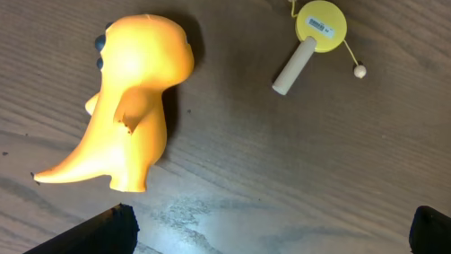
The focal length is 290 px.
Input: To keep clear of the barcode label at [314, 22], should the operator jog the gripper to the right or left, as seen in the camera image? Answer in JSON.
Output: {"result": "left"}
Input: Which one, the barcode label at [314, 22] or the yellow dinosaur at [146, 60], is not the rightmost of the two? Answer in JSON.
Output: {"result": "the yellow dinosaur"}
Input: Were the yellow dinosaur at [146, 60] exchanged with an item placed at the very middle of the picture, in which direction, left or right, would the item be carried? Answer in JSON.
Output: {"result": "left"}
